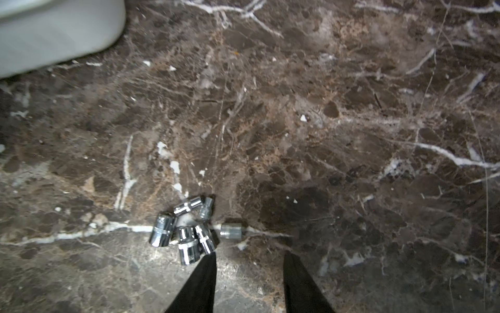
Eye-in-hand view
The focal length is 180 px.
Tool tip up/down in camera frame to the white storage box located at 51,31: up
side offset the white storage box located at 51,31: 0.172 metres left
the chrome socket located at 164,226 lateral offset from jaws: 0.074 metres left
the smallest socket located at 231,229 horizontal side vs hand: left
